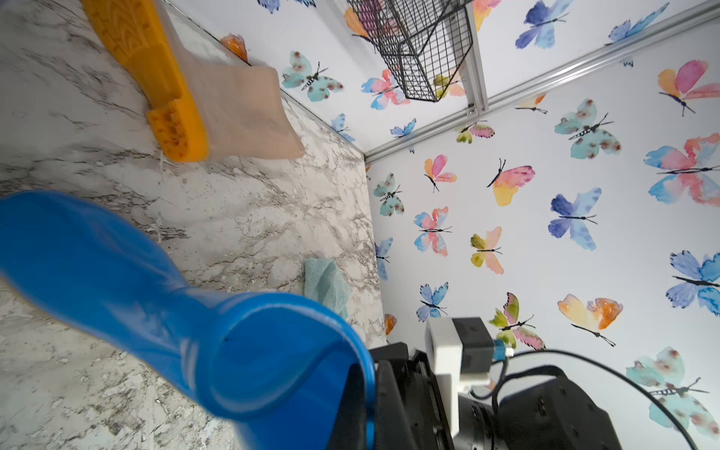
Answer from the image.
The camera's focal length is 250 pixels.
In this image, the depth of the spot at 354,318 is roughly 67.1 cm.
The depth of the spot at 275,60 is 53.9 cm.
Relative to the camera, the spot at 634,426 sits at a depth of 54.2 cm.
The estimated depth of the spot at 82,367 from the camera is 24.4 cm.
